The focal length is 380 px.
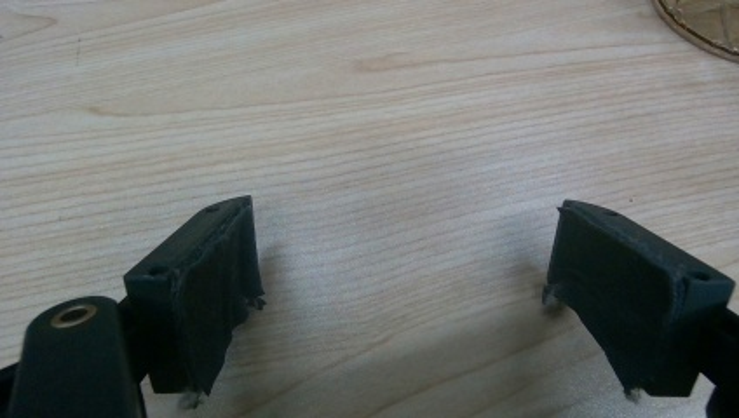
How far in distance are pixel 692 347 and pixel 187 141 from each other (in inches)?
5.38

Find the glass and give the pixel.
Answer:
[701, 26]

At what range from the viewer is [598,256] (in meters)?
0.073

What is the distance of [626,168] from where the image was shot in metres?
0.122

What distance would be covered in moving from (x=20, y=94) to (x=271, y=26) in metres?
0.090

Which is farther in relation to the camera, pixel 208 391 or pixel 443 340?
pixel 443 340

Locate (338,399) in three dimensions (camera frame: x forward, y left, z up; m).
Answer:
(0.092, 0.008, -0.047)

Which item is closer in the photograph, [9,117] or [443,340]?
[443,340]

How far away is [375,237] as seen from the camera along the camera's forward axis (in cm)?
11.0

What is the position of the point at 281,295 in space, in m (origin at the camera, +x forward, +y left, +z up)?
(0.103, 0.024, -0.023)

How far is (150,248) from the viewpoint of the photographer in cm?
10.8

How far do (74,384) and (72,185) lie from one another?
0.094m

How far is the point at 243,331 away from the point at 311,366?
20mm

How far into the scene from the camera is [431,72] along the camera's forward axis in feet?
0.454

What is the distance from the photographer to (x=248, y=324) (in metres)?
0.099

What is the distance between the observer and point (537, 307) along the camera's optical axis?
4.03 inches

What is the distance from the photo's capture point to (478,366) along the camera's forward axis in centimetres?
9.6

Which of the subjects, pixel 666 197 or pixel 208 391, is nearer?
pixel 208 391
